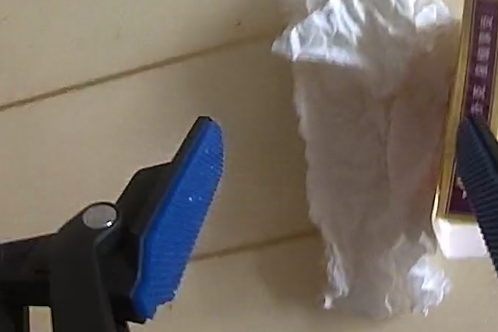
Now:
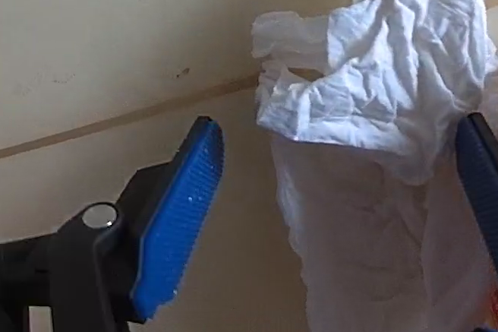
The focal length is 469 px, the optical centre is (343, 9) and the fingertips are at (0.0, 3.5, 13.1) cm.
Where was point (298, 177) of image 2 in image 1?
[307, 87]
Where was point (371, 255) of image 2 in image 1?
[355, 158]
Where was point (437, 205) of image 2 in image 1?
[399, 116]
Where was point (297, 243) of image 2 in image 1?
[305, 132]
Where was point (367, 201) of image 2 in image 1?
[352, 115]
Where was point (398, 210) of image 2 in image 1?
[375, 122]
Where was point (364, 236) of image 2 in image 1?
[350, 144]
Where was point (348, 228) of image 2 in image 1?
[338, 137]
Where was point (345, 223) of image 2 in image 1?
[336, 133]
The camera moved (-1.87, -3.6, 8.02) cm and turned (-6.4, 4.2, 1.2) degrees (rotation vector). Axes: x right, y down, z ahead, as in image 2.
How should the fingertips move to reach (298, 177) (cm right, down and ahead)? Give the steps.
In image 1: (307, 87)
Lens distortion: small
Without the rotation = (307, 87) rotated by (6.4, -4.2, -1.2) degrees = (274, 35)
Disparity in y = 35 - 177 = -142 px
Pixels from centre = 35 - 9 = 26 px
Depth = (focal length · move down - pixels from centre · move ahead) / disparity = (469 · (-3.6) - 26 · 8.02) / (-142) = (-1688.4 - 208.52) / (-142) = -1896.92 / (-142) = 13.4 cm
Right of the camera ≈ -1.4 cm
Down from the camera ≈ 5.0 cm
Offset = (right, down, depth) - fingertips = (-1.4, 5.0, 13.4) - (0.0, 3.5, 13.1) = (-1.4, 1.5, 0.3) cm
Would closing now pinch that exact spot? maybe
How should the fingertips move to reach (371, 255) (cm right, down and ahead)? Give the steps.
In image 1: (355, 158)
Lens distortion: too large to triangulate
Estimated depth ≈ 12.5 cm
Right of the camera ≈ 0.8 cm
Down from the camera ≈ 7.3 cm
Offset = (right, down, depth) - fingertips = (0.8, 7.3, 12.5) - (0.0, 3.5, 13.1) = (0.8, 3.8, -0.6) cm
Would closing now pinch that exact spot? no
